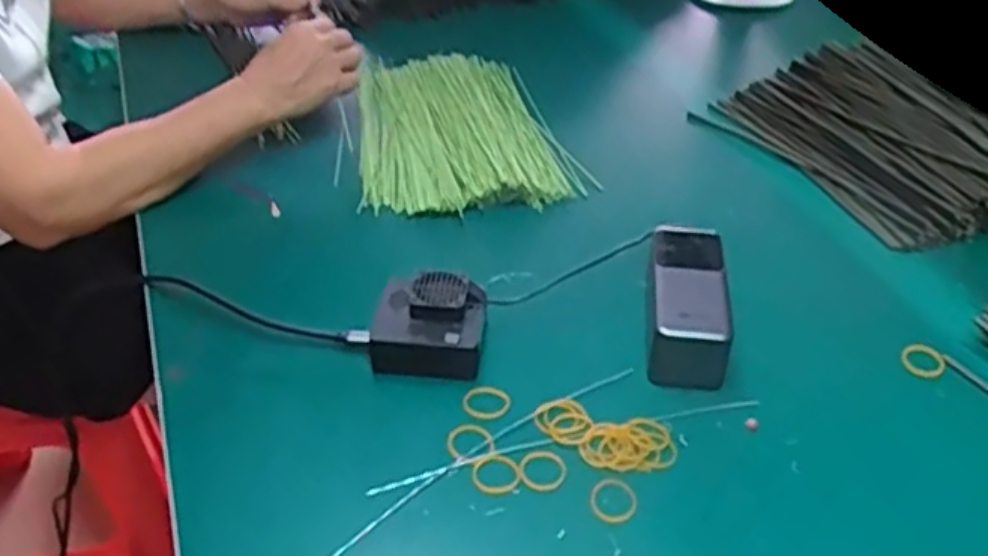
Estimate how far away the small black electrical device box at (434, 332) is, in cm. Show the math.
Edge pixels: (369, 327), (485, 327)
Physical size ≈ 8.6 cm
Size in pixels = 485 − 369 = 116 px
Focal length ≈ 910 px
Depth = focal length × physical size / size in pixels = 910 × 8.6 / 116 = 67.5 cm
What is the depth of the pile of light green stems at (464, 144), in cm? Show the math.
Edge pixels: (361, 188), (601, 185)
Physical size ≈ 24.2 cm
Size in pixels = √((601 − 361)² + (188 − 185)²) = 240 px
Depth = focal length × physical size / size in pixels = 910 × 24.2 / 240 = 91.8 cm
